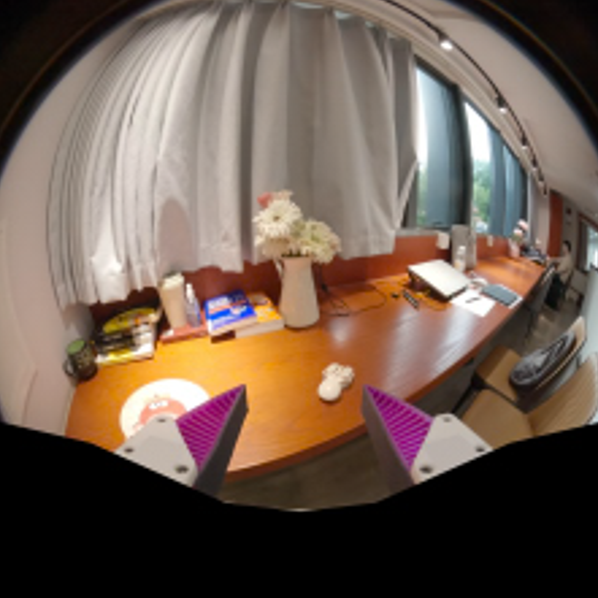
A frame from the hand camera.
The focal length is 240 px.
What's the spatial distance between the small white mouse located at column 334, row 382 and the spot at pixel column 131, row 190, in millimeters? The distance is about 655 mm.
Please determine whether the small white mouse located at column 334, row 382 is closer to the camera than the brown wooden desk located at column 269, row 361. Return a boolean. True
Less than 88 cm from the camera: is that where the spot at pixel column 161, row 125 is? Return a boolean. True
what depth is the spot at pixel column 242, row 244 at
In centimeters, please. I'd estimate 68.7 cm.
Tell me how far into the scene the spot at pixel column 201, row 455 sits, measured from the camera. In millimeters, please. Depth: 75 mm.
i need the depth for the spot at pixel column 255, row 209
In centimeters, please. 65.6 cm from the camera.
